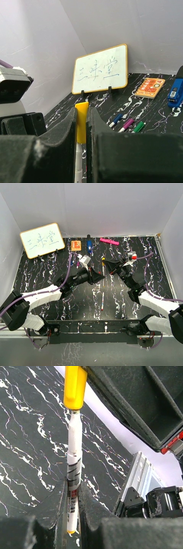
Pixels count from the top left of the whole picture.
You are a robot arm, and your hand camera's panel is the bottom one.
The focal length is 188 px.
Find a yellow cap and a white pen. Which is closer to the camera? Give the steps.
Yellow cap: at (75, 377), depth ≈ 8.8 cm
White pen: at (72, 466), depth ≈ 12.5 cm
Compare the depths: 8.8 < 12.5
Closer: yellow cap
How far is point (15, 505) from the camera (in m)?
0.321
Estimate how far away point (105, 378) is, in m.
0.090
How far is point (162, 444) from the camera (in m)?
0.123
